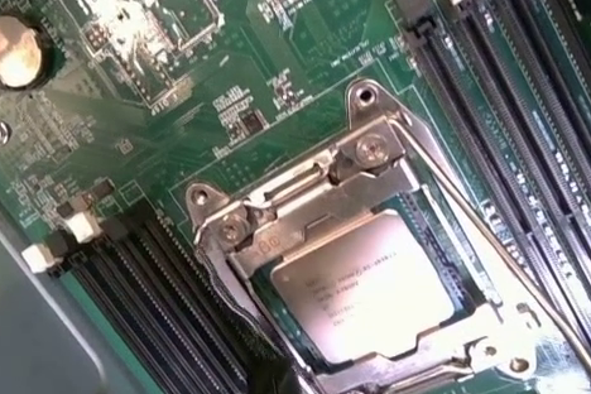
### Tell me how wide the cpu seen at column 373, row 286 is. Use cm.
approximately 4.2 centimeters

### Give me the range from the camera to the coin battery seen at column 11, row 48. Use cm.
approximately 14.4 centimeters

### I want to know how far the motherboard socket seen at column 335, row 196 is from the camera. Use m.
approximately 0.137 meters

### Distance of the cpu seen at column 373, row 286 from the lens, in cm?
approximately 14.3 centimeters

